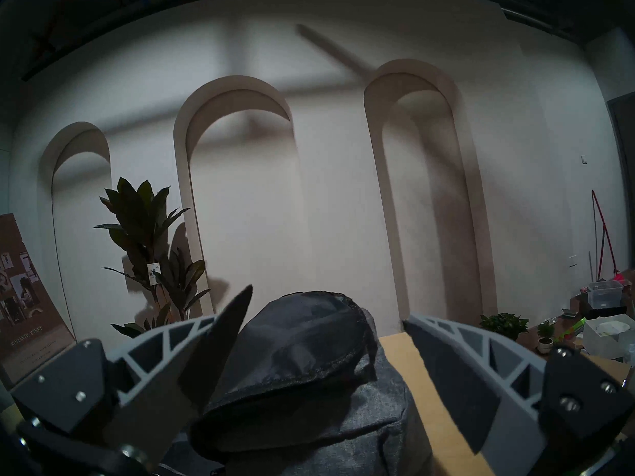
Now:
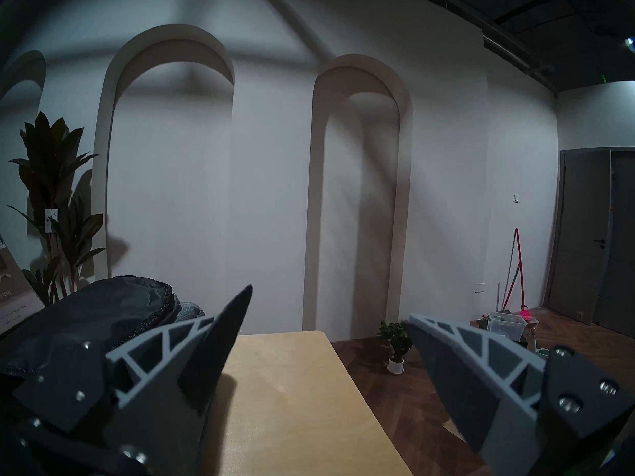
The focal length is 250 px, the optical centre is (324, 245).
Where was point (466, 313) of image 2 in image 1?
[566, 291]
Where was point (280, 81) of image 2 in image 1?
[332, 105]
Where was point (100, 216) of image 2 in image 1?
[201, 261]
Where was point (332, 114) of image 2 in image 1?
[385, 122]
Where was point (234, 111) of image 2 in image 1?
[298, 145]
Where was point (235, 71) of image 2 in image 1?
[290, 107]
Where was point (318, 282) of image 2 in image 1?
[408, 287]
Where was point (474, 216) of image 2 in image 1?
[550, 186]
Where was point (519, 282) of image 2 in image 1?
[607, 247]
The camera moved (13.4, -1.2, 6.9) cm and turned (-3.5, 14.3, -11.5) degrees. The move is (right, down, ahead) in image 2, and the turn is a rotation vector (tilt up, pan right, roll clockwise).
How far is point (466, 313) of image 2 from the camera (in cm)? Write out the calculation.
Same point in image 1: (566, 291)
Lens distortion: too large to triangulate
Estimated depth ≈ 222.3 cm
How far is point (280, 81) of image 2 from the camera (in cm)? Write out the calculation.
Same point in image 1: (332, 105)
Lens distortion: too large to triangulate
Estimated depth ≈ 146.6 cm
